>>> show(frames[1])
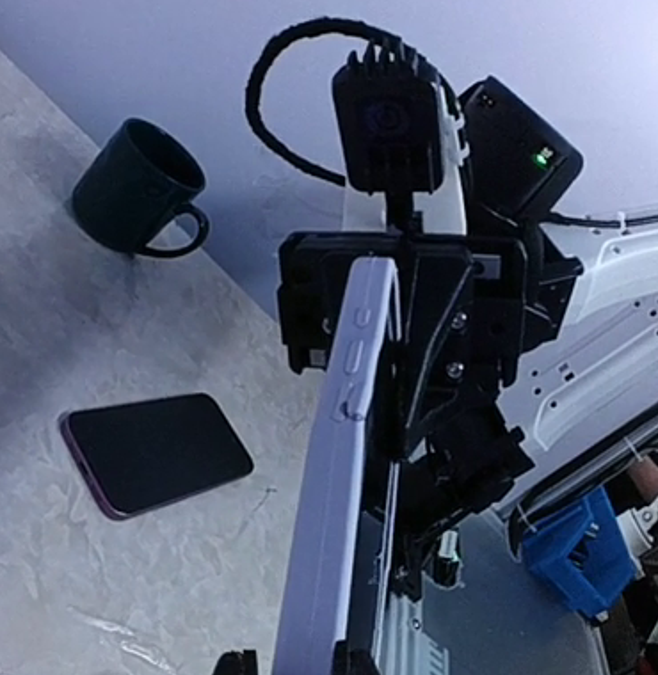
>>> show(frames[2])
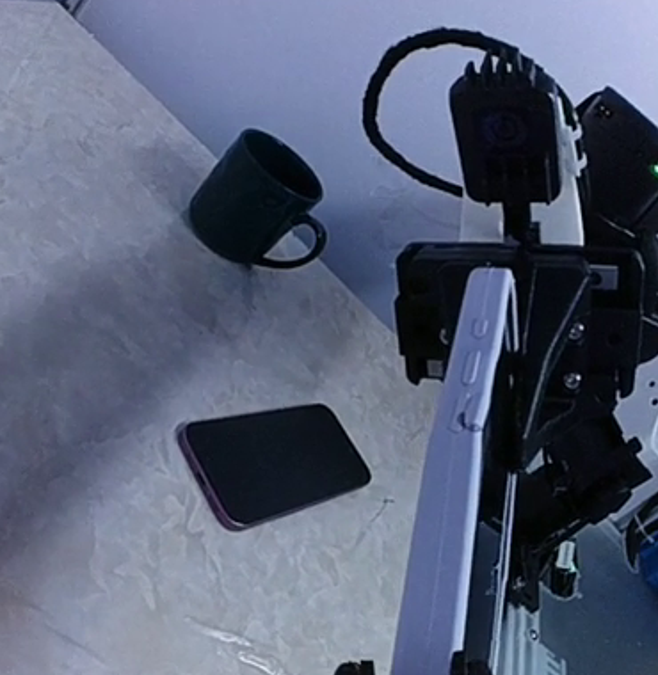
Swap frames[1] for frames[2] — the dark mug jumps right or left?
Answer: Right.
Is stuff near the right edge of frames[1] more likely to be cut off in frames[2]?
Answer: Yes.
